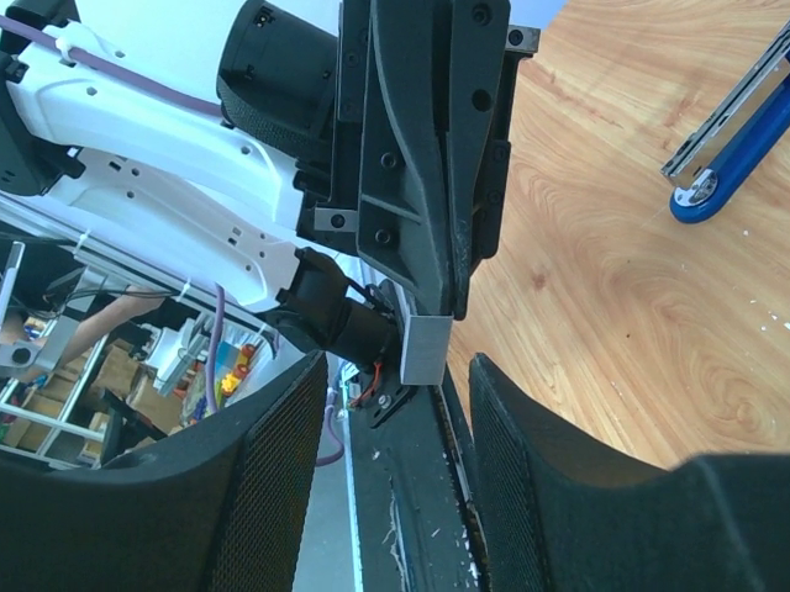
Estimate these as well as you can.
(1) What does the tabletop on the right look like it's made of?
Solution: It looks like wood, or a surface with a wood-grain finish.
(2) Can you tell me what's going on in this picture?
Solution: A black and white robot arm holds a small silvery block in its gripper beside a wood-grain table with a blue stapler-like tool on it, while the dark ridged jaws of the camera's own gripper frame the view from below.
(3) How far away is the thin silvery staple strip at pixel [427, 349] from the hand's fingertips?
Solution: ~1.1 cm.
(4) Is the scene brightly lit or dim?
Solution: It is brightly lit, with a pale, washed-out look toward the upper left.
